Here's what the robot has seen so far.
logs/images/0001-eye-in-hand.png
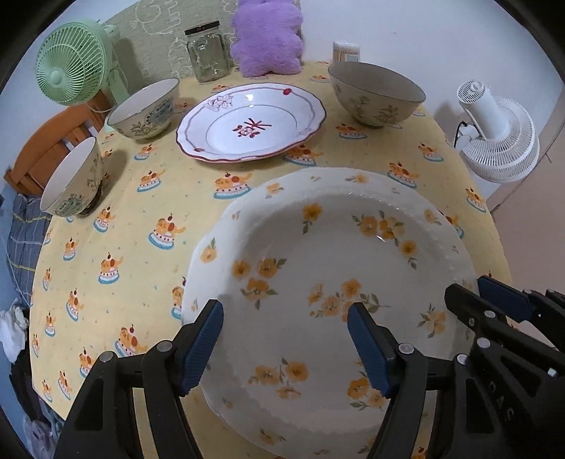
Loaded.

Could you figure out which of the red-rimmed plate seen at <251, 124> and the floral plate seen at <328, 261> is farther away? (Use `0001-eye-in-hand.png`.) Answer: The red-rimmed plate.
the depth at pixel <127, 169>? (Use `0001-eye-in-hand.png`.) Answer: 0.241 m.
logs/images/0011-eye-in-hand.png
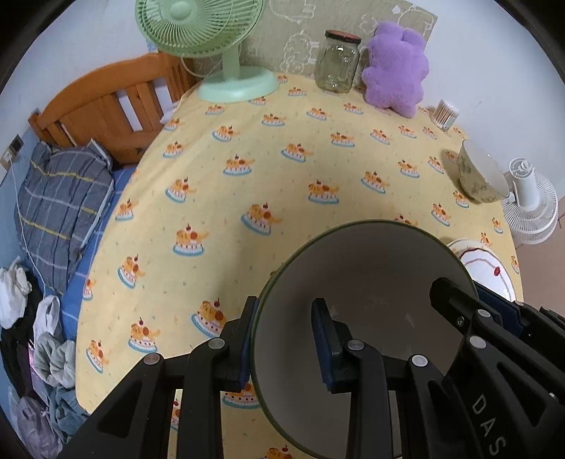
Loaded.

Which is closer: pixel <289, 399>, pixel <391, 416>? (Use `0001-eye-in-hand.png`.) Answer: Pixel <391, 416>.
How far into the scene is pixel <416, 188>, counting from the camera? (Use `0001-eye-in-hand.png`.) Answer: 0.200 m.
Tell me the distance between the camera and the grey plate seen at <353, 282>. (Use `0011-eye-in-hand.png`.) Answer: 0.124 m.
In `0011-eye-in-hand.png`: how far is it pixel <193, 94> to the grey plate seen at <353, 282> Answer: 0.475 m.
